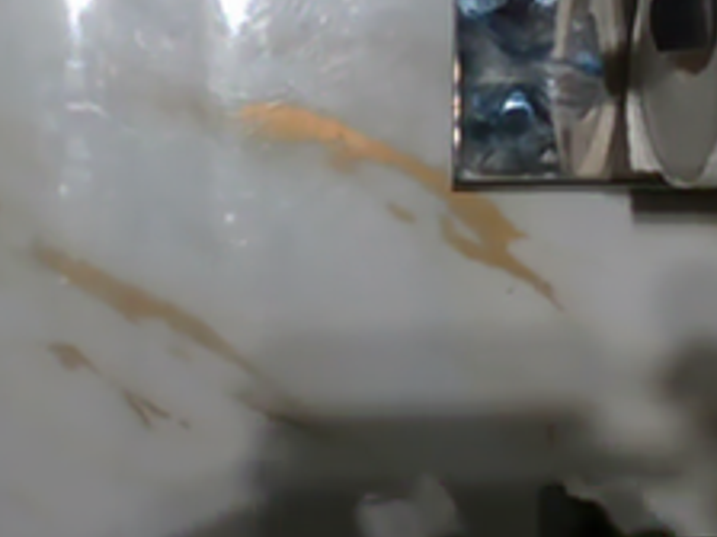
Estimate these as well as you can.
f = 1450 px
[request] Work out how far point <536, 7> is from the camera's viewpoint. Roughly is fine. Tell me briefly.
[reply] Roughly 42 cm.
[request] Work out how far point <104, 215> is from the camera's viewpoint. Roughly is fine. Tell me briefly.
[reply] Roughly 43 cm.
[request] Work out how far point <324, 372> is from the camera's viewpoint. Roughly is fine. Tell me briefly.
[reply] Roughly 44 cm.
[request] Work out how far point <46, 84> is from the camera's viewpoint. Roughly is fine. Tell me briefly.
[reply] Roughly 42 cm.
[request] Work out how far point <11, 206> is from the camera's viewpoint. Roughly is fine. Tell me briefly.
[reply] Roughly 42 cm.
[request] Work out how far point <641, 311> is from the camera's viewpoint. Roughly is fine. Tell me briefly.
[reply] Roughly 44 cm.
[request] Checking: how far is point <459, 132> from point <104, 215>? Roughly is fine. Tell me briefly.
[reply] Straight line: 11 cm.
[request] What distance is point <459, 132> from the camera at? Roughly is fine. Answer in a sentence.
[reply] I'd estimate 43 cm.
